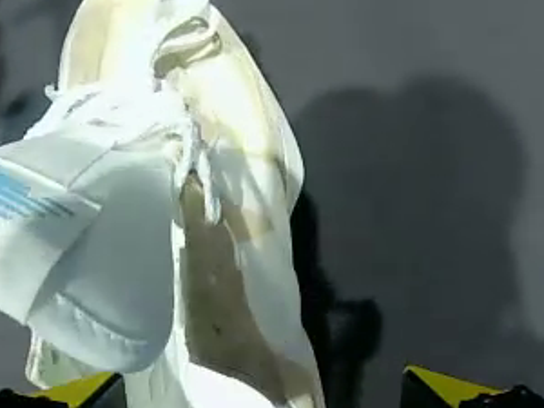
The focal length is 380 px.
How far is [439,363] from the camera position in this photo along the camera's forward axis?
0.198 meters

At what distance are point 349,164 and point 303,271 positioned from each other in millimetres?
62

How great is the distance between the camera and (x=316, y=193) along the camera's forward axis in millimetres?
204

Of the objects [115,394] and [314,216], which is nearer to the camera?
[115,394]

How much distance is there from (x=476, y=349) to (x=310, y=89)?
18.1cm

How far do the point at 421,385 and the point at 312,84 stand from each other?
164 millimetres

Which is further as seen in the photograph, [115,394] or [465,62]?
[465,62]

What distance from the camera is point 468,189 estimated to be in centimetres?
20.0

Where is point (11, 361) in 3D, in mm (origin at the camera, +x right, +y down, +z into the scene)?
(-185, 108, 210)

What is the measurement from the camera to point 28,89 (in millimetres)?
214

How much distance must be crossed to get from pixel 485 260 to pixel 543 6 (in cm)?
19.2

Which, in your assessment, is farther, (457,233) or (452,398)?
(457,233)

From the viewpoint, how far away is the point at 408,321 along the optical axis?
0.655ft

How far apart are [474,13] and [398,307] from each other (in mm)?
192

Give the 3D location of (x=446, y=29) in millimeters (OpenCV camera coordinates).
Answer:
(107, -109, 203)

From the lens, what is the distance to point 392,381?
199 mm

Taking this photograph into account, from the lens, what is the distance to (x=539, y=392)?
19.3 centimetres

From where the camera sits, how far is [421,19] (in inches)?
8.03

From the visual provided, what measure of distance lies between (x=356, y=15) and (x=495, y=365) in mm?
230

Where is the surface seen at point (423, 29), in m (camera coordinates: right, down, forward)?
(0.091, -0.107, 0.204)

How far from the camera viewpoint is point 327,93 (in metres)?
0.205
